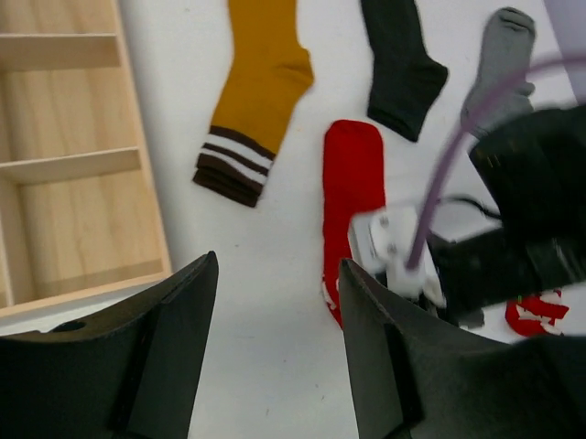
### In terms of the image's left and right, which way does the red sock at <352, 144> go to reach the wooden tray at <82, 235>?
Left.

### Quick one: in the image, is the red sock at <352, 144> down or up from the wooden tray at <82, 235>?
Up.

